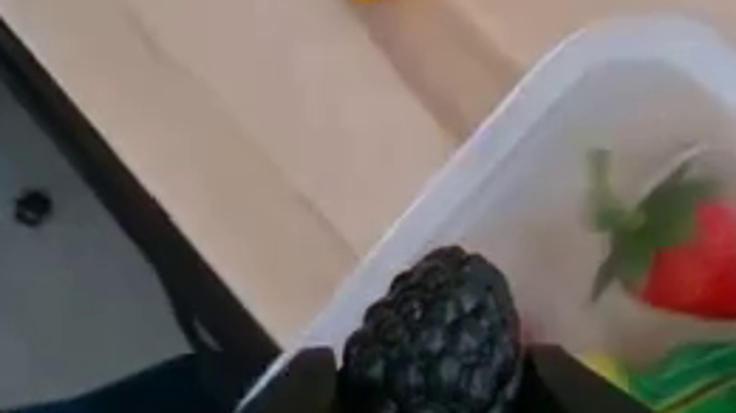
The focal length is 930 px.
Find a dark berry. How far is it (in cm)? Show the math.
Location: (434, 369)
Opposite edges: (341, 370), (522, 370)
Apparent size = 522 − 341 = 181 px
Real size ≈ 2.0 cm
Distance = focal length × real size ÷ apparent size = 930 × 2.0 ÷ 181 = 10.3 cm
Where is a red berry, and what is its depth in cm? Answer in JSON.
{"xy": [700, 258], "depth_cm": 21.0}
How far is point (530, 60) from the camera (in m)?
0.26
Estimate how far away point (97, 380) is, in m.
1.72
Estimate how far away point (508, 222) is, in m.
0.27
